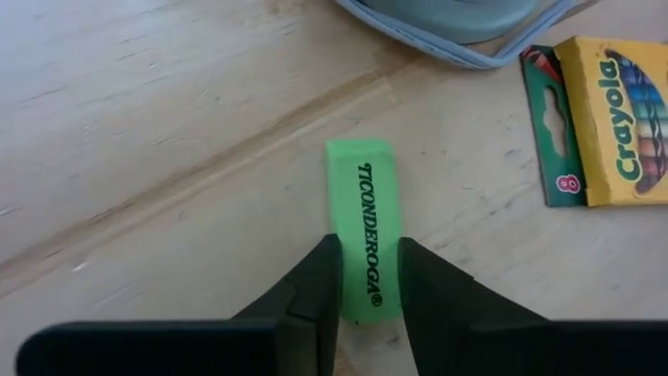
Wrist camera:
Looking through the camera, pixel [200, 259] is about 10.4 cm away.
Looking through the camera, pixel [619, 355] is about 3.6 cm away.
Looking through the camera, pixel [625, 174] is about 12.9 cm away.
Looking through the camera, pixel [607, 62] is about 13.7 cm away.
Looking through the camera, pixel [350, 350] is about 10.7 cm away.
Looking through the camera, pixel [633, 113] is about 13.4 cm away.
